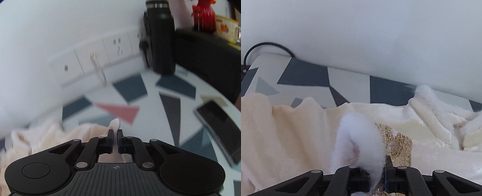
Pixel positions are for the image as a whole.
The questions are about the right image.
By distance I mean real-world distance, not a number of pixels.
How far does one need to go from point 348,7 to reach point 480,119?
1.128 ft

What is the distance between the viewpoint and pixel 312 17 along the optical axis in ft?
1.026

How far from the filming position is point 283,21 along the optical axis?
0.316 meters

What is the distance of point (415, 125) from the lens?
0.267 meters

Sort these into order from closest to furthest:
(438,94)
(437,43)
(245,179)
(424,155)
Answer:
(245,179) → (424,155) → (437,43) → (438,94)

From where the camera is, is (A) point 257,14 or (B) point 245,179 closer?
(B) point 245,179

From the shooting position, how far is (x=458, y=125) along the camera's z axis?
0.948ft

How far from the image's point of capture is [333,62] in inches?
14.99

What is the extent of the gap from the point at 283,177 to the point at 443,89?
399 mm

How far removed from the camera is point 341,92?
33.1 cm

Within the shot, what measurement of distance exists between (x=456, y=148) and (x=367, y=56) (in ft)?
0.845

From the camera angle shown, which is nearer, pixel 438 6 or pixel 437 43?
pixel 438 6

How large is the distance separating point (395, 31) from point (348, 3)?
0.361ft

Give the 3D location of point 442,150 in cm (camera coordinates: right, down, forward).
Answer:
(13.1, 8.4, 24.8)

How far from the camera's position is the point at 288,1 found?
11.35 inches

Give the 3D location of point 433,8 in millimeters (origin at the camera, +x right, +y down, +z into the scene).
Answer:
(134, -180, 285)

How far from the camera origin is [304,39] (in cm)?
34.5
